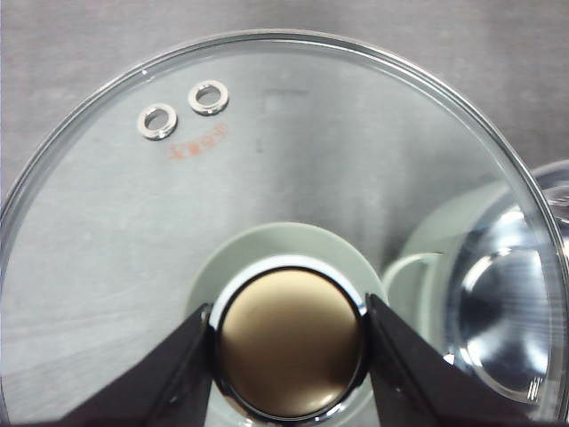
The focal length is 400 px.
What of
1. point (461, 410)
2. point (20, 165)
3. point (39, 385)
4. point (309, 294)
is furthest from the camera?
point (20, 165)

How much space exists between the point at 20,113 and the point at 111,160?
0.111m

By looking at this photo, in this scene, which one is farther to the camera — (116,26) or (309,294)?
(116,26)

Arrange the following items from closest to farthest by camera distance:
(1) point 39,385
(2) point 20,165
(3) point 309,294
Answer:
1. (3) point 309,294
2. (1) point 39,385
3. (2) point 20,165

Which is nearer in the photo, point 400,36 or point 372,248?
point 372,248

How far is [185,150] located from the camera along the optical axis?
425mm

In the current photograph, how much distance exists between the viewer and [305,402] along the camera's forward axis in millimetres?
103

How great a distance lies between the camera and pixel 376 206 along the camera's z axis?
0.418 m

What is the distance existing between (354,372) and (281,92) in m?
0.377

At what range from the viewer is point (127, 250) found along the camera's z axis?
1.330 ft

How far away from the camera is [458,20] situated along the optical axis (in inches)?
17.85

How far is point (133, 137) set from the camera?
425mm

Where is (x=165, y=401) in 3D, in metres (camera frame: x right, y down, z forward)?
(-0.026, 0.038, 0.081)

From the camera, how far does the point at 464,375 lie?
0.273 ft

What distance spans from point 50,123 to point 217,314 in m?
0.415

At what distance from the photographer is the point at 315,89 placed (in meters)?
0.440

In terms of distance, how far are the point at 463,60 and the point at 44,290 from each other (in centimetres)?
49.5

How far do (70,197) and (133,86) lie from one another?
31.0 cm

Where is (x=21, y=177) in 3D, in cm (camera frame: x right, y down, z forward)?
(-10.1, -1.3, 15.0)

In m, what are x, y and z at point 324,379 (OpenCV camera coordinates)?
(0.007, 0.043, 0.103)

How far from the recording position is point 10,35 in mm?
442

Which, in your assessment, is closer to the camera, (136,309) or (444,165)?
(136,309)

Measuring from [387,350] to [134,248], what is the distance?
1.175 ft
